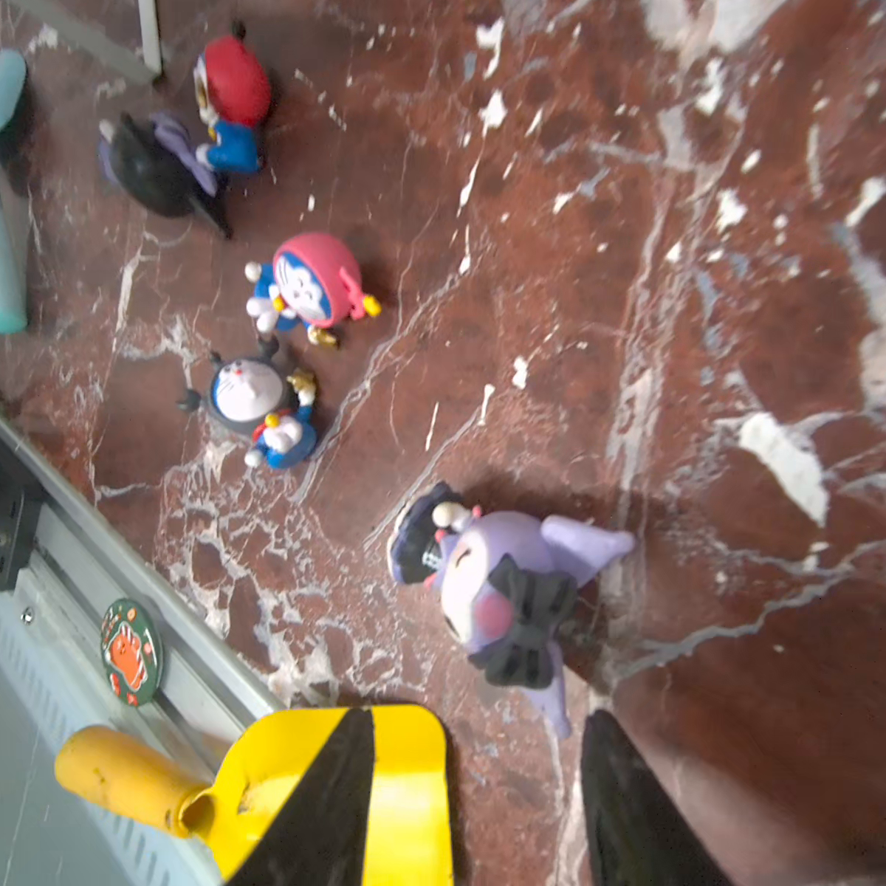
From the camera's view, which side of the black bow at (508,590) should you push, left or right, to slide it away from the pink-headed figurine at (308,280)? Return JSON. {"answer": "left"}
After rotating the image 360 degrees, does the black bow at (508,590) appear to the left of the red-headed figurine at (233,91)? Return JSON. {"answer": "no"}
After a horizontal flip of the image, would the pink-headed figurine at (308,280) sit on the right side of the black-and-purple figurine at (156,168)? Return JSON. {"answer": "no"}
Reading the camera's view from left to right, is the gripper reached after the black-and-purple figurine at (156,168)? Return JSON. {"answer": "yes"}
